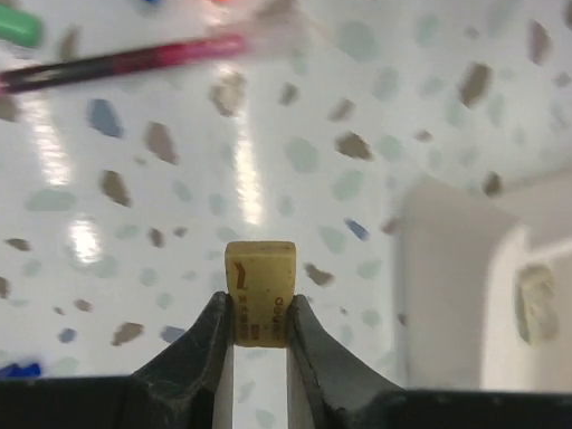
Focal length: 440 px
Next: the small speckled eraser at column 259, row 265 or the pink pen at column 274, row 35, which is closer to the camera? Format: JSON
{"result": "small speckled eraser"}

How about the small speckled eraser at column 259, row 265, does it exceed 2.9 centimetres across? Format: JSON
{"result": false}

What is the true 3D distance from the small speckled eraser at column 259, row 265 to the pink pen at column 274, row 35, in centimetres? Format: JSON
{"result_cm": 12.4}

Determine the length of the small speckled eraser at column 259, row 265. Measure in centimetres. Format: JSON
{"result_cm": 3.1}

